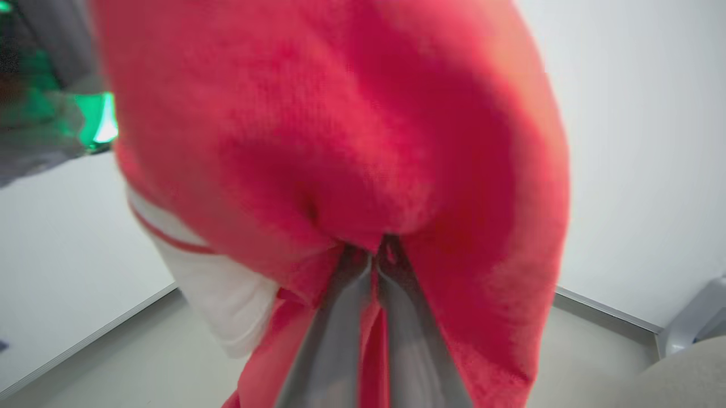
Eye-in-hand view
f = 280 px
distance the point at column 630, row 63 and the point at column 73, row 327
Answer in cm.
103.1

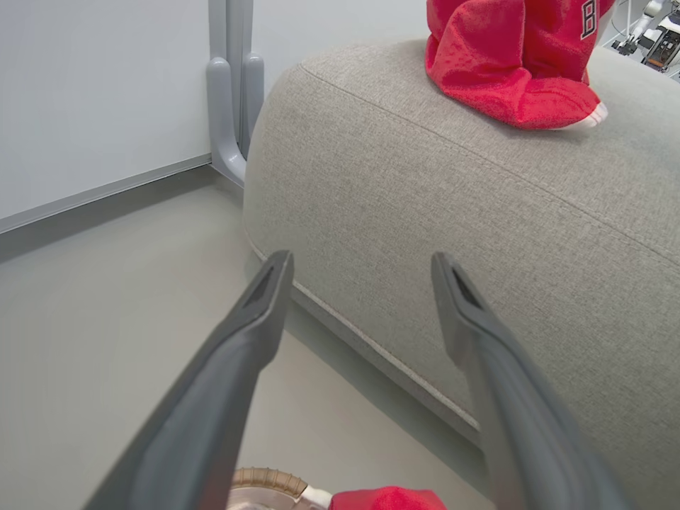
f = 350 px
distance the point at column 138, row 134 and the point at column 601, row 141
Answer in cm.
55.1

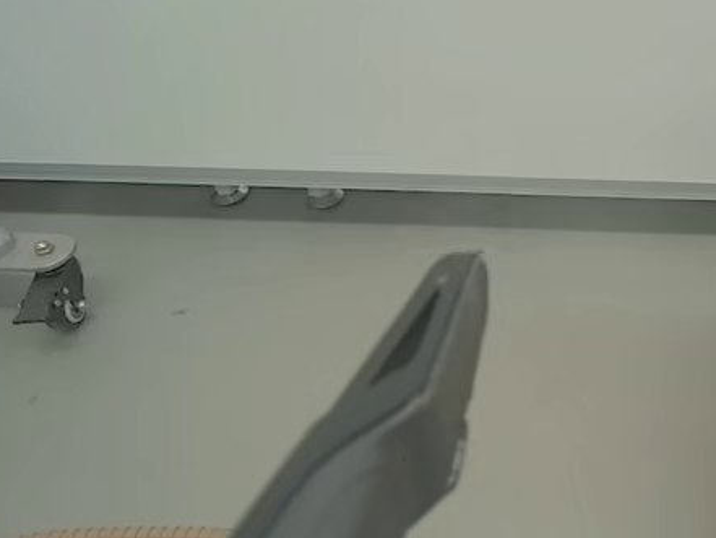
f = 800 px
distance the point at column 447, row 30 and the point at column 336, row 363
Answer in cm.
30.2

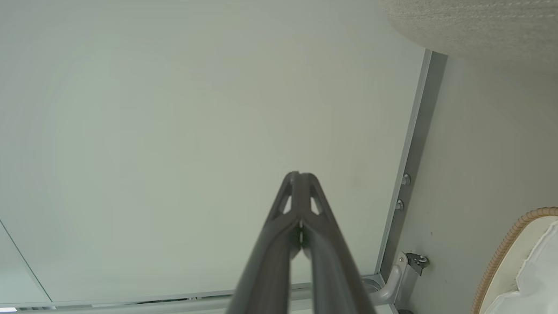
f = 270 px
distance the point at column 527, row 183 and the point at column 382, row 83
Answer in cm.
36.4

